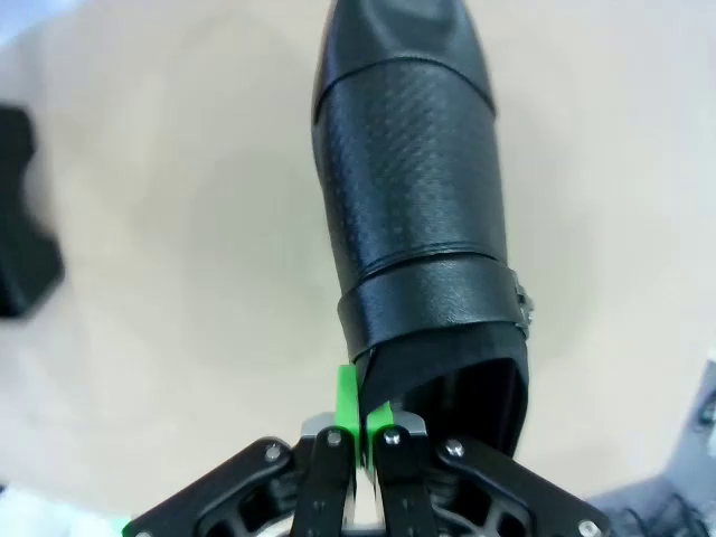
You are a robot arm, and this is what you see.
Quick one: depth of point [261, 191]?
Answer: about 27.9 cm
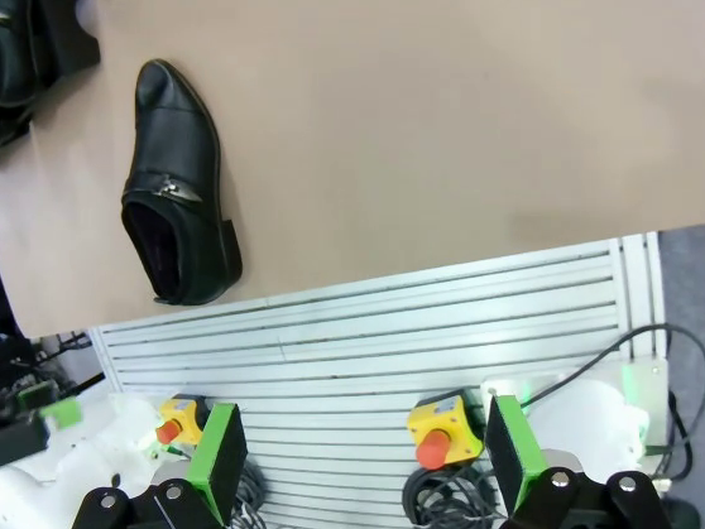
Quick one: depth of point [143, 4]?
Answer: about 45.7 cm
